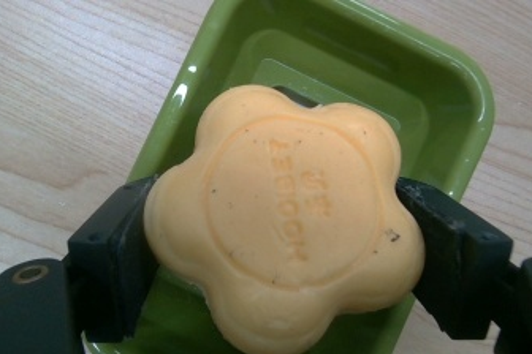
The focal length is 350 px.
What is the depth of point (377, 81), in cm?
12.1
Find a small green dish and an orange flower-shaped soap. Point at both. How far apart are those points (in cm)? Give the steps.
Small green dish: pixel (325, 49), depth ~ 11.9 cm
Orange flower-shaped soap: pixel (281, 225), depth ~ 6.6 cm
Gap in the image plane ~ 5.9 cm
Depth gap = 11.9 - 6.6 = 5.3 cm
Straight-line distance = sqrt(gap in the image plane**2 + depth gap**2) = sqrt(5.9**2 + 5.3**2) = 7.9 cm
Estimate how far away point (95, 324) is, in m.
0.071
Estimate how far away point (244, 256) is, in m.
0.066
